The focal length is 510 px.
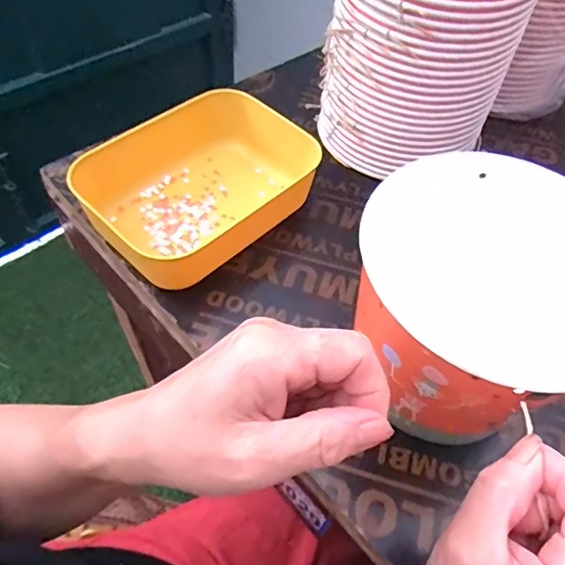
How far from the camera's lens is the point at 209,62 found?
154.3 centimetres

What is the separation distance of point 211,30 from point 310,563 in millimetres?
1403

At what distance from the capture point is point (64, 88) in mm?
1242

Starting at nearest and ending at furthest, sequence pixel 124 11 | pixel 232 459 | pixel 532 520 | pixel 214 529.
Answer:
pixel 232 459
pixel 532 520
pixel 214 529
pixel 124 11

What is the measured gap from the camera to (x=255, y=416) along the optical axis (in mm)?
205

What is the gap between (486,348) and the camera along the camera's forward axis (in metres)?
0.26

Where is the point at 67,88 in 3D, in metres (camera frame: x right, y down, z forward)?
(-0.526, -0.475, 1.246)

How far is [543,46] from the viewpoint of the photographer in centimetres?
52.2

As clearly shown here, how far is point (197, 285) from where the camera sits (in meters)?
0.42

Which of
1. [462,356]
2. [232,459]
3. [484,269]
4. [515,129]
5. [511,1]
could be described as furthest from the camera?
[515,129]

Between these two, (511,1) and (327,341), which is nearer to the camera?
(327,341)

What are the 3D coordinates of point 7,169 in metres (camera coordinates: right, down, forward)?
(-0.692, -0.283, 1.283)

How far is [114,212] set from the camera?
0.46 metres

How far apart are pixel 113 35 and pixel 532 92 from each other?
105.3 cm

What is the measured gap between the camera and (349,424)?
206 millimetres

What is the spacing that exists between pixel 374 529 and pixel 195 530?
243 millimetres

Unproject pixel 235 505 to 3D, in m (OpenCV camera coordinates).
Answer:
(-0.048, 0.226, 0.521)

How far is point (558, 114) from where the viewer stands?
630 millimetres

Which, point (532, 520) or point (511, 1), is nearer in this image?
point (532, 520)

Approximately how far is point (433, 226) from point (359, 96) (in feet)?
0.69

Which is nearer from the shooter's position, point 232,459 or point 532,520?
point 232,459

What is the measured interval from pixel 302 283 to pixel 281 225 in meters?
0.07

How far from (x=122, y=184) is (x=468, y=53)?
0.32m
